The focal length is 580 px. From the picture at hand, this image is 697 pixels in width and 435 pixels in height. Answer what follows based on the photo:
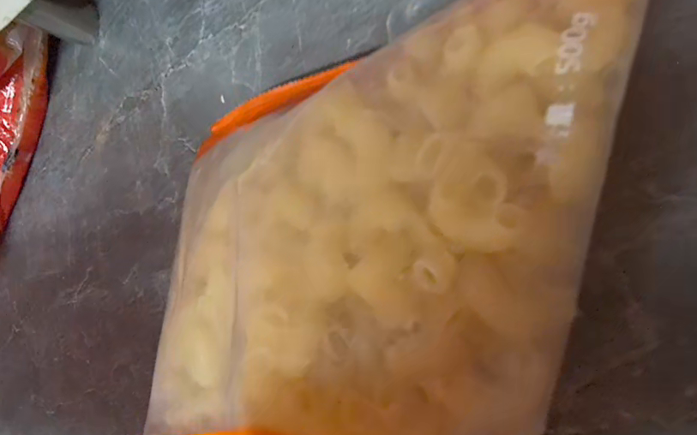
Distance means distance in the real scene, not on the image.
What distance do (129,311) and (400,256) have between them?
20.7 centimetres

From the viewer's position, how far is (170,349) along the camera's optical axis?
0.168 meters

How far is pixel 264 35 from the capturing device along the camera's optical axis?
0.258 meters

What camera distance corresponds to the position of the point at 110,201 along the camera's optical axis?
1.050 feet

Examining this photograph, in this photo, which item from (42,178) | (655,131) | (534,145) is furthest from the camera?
(42,178)

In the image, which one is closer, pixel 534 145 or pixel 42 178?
pixel 534 145

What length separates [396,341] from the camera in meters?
0.129

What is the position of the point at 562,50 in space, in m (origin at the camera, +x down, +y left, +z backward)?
(-0.034, -0.048, -0.140)

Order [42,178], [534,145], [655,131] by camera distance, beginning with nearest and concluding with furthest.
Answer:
[534,145] → [655,131] → [42,178]

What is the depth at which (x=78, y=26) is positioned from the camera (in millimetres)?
345

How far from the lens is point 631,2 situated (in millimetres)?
141

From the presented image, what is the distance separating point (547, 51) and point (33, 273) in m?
0.348

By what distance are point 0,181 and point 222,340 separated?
0.979ft

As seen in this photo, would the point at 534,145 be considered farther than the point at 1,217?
No

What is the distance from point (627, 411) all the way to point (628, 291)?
29mm

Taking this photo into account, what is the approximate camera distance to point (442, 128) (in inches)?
5.78

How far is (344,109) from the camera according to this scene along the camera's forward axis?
6.30 inches

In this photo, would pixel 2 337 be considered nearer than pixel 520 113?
No

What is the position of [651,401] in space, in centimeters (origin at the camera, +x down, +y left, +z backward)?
(4.4, -7.6, -14.6)

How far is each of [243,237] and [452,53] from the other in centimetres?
7.0

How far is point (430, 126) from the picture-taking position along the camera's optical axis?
0.487ft

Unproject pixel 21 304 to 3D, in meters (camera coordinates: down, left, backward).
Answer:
(0.057, 0.224, -0.379)

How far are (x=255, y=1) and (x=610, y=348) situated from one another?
0.643 feet
